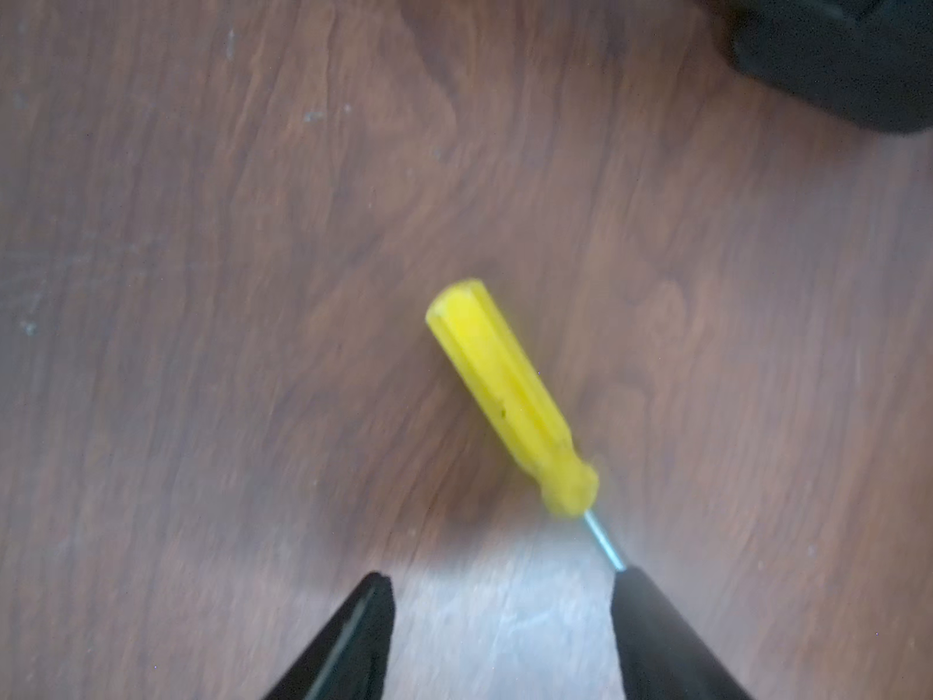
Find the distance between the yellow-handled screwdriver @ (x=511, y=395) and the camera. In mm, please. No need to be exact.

About 106 millimetres.

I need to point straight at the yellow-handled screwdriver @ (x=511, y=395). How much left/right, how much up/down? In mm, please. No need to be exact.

1 millimetre right; 32 millimetres up.

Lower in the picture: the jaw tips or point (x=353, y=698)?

In the picture, point (x=353, y=698) appears lower than the jaw tips.

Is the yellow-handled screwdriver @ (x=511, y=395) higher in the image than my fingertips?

Yes.

